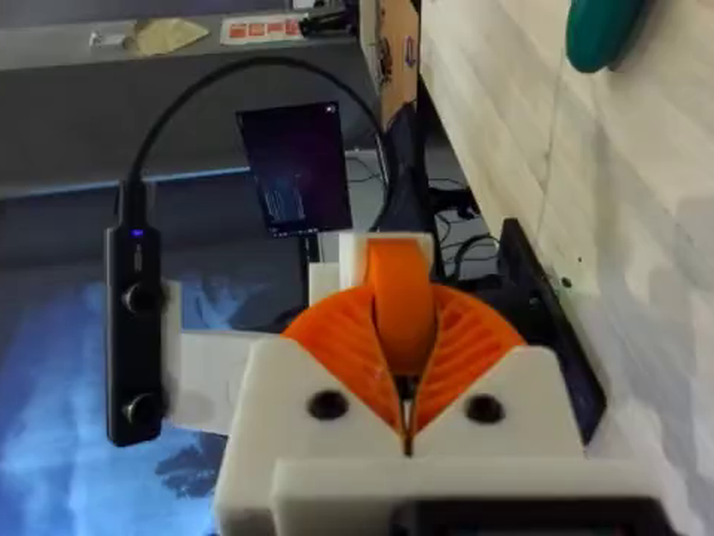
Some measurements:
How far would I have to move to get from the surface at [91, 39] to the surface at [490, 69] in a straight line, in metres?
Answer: About 3.274 m.
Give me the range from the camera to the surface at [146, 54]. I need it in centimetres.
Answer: About 304.2 cm.
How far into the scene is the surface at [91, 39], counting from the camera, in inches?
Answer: About 123.8 in.
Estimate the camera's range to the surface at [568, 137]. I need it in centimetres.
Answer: About 37.0 cm.
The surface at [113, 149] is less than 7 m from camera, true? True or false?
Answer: True.
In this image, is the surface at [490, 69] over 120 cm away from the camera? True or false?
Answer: False.
